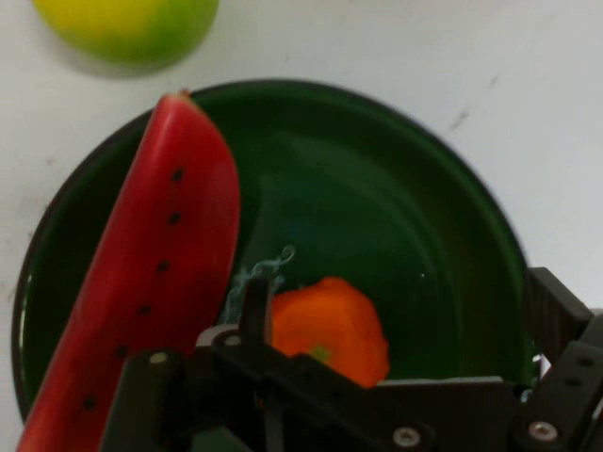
What distance separates the point at (565, 282) from the point at (428, 435) in m? No need to be exact.
Approx. 0.20 m.
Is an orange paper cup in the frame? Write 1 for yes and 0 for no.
0
Find the orange fruit. Give the pixel, then the depth in m. Answer 'n/a' if you can't see it.
(329, 326), 0.21 m
Judging by depth only, is the point at (136, 263) nearer to the viewer than the point at (374, 96)? Write 1 for yes and 0 for no.
1
